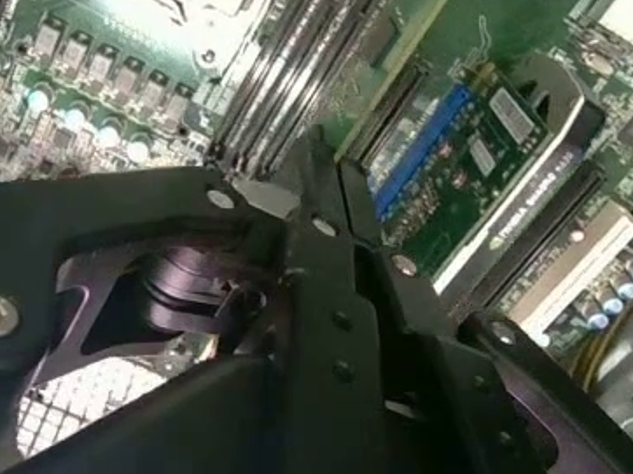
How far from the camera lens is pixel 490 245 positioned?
0.212 metres

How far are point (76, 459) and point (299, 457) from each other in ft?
0.072

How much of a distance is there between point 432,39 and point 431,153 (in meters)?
0.041

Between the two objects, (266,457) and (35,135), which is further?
(35,135)

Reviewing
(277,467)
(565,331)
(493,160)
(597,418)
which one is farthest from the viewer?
(565,331)

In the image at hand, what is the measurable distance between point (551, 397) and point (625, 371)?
20.8cm

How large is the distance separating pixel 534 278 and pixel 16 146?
221mm

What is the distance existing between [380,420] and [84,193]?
0.053m

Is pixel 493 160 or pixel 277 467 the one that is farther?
pixel 493 160

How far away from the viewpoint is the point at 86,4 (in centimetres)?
23.9

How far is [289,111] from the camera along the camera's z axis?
0.851 ft

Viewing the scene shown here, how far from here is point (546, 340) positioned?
12.12 inches

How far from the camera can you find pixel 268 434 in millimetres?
77

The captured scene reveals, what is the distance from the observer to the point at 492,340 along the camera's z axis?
0.401 feet

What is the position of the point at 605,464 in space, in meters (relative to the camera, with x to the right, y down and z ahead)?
(0.042, 0.033, 0.105)

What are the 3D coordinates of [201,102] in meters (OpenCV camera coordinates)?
(-0.043, -0.051, 0.259)

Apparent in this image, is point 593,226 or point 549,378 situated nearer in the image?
point 549,378

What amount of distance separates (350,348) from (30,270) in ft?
0.136

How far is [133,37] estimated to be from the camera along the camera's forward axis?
24.5 cm

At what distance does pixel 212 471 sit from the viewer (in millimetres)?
73

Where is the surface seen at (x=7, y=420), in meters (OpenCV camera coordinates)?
(-0.033, 0.020, 0.072)

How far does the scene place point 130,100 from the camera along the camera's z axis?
0.845ft

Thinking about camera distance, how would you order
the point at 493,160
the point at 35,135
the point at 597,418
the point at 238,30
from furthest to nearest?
the point at 35,135 → the point at 238,30 → the point at 493,160 → the point at 597,418
